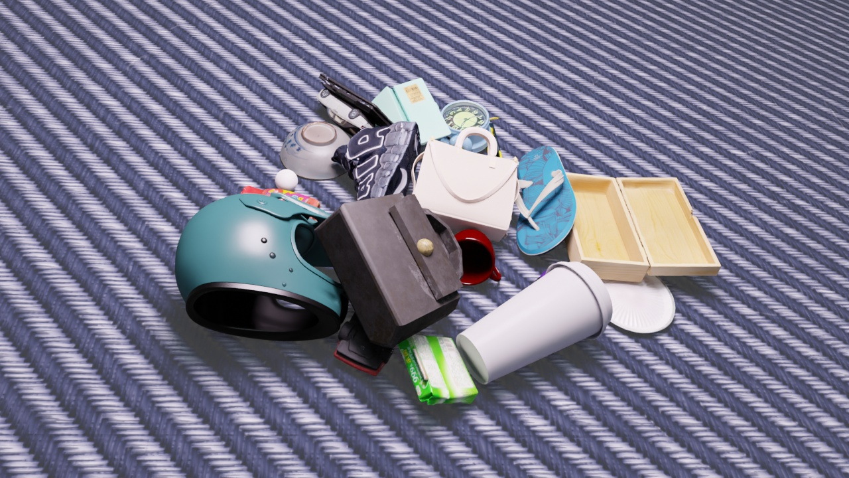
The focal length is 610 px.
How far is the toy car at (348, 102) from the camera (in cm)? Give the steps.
Edge pixels: (319, 78), (392, 122)
Real size across the view: about 17.1 cm
Apparent size = sqrt((392 - 319)^2 + (122 - 78)^2) = 85 px
Depth = focal length * real size / apparent size = 610 * 17.1 / 85 = 122.7 cm
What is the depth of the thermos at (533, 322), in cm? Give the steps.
Edge pixels: (457, 349), (605, 286)
Real size across the view: about 24.3 cm
Apparent size = sqrt((605 - 457)^2 + (349 - 286)^2) = 161 px
Depth = focal length * real size / apparent size = 610 * 24.3 / 161 = 92.1 cm
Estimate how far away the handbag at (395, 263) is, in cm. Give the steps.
Edge pixels: (354, 201), (419, 332)
Real size across the view: about 21.1 cm
Apparent size = sqrt((419 - 354)^2 + (332 - 201)^2) = 146 px
Depth = focal length * real size / apparent size = 610 * 21.1 / 146 = 88.2 cm
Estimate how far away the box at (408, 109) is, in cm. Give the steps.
Edge pixels: (390, 87), (423, 144)
Real size across the view: about 13.5 cm
Apparent size = sqrt((423 - 390)^2 + (144 - 87)^2) = 66 px
Depth = focal length * real size / apparent size = 610 * 13.5 / 66 = 124.8 cm
